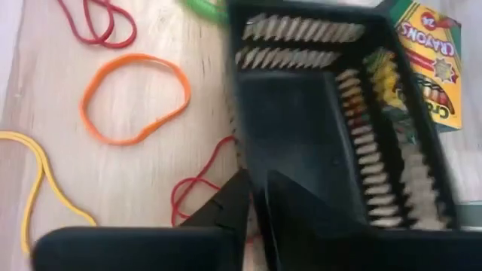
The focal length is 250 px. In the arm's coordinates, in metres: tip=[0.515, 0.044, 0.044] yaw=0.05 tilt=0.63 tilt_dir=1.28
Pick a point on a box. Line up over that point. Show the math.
Box: pixel (429, 30)
Where the gripper would land: (263, 179)
Gap right in the picture ~ 0.150 m
Gap up in the picture ~ 0.121 m
Picture right, in the arm's axes = (cos(yaw), sin(yaw)) = (cos(0.05), sin(0.05)) = (0.999, 0.050)
Picture up, in the arm's axes = (-sin(yaw), cos(yaw)) = (-0.050, 0.999)
Move = gap right * picture right + gap up * picture up = 0.150 * (0.999, 0.050) + 0.121 * (-0.050, 0.999) = (0.144, 0.128) m
Goal = tip + move = (0.515, 0.044) + (0.144, 0.128) = (0.659, 0.172) m
Length of the move = sqrt(0.144**2 + 0.128**2) = 0.193 m
Already lined up (within 0.02 m)? 0.193 >= 0.02, so no
